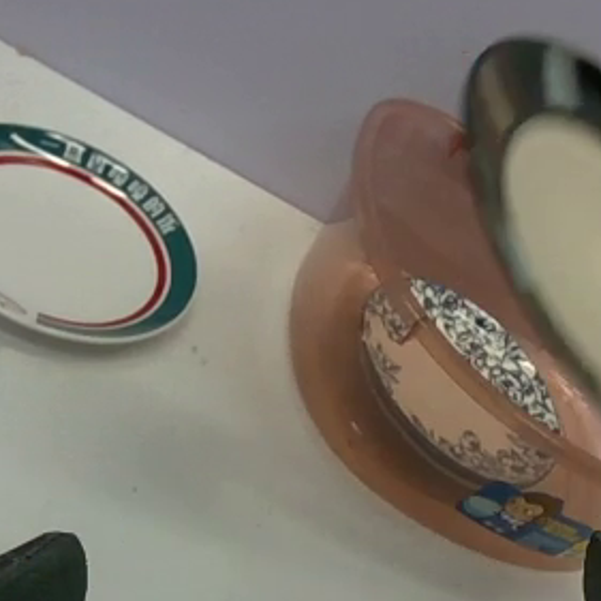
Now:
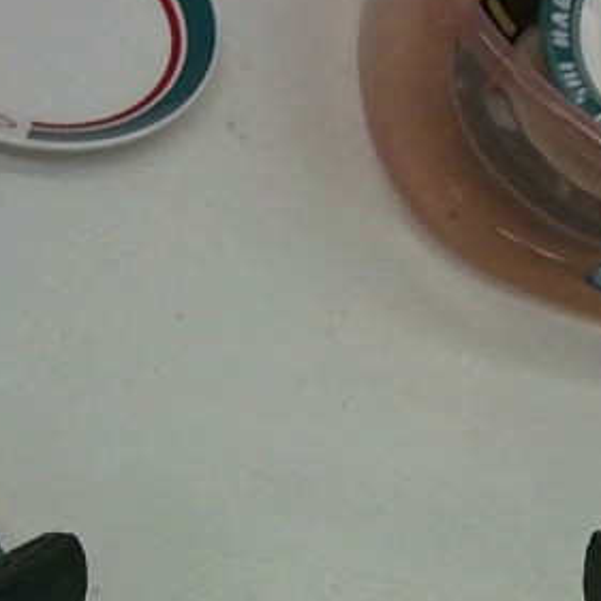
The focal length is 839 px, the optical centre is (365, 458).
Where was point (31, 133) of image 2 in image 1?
[37, 320]
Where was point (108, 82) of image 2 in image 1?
[102, 296]
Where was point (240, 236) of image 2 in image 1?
[192, 432]
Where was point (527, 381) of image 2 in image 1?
[410, 587]
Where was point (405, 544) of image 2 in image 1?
out of view
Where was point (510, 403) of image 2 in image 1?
out of view
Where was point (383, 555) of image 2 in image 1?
out of view
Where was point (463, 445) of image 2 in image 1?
out of view
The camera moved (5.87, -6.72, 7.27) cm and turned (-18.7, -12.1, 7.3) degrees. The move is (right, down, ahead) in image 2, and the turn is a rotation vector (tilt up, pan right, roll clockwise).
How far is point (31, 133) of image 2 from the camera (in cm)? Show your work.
In image 1: (37, 320)
Lens distortion: small
Without the rotation = (37, 320) rotated by (18.7, 12.1, -7.3) degrees = (173, 66)
Disparity in x = 173 - 31 = 142 px
Pixels from centre = 173 - 365 = -192 px
Depth = (focal length * move right - pixels from centre * move ahead) / disparity = (839 * 5.87 - (-192) * 7.27) / 142 = (4924.93 - (-1395.84)) / 142 = 6320.77 / 142 = 44.5 cm
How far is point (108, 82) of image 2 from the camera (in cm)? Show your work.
In image 1: (102, 296)
Lens distortion: small
Without the rotation = (102, 296) rotated by (18.7, 12.1, -7.3) degrees = (231, 25)
Disparity in x = 231 - 108 = 123 px
Pixels from centre = 231 - 365 = -134 px
Depth = (focal length * move right - pixels from centre * move ahead) / disparity = (839 * 5.87 - (-134) * 7.27) / 123 = (4924.93 - (-974.18)) / 123 = 5899.11 / 123 = 48.0 cm
